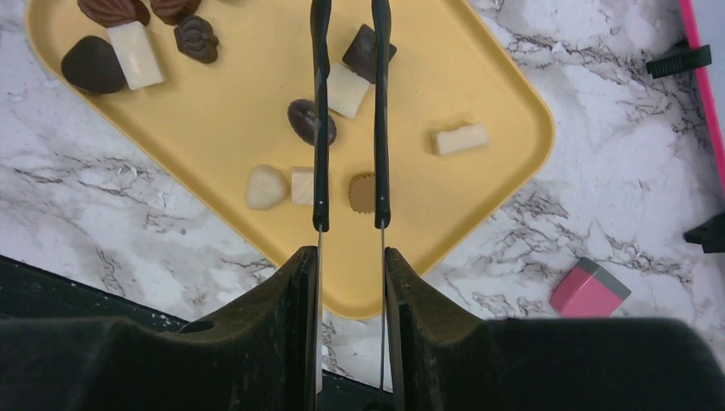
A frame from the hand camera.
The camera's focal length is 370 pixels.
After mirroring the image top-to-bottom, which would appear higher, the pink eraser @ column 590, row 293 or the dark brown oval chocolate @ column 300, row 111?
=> The pink eraser.
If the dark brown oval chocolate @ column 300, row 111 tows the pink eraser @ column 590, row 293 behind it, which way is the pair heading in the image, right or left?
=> Left.
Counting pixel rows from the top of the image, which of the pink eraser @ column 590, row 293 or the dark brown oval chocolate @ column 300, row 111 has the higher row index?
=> The pink eraser.
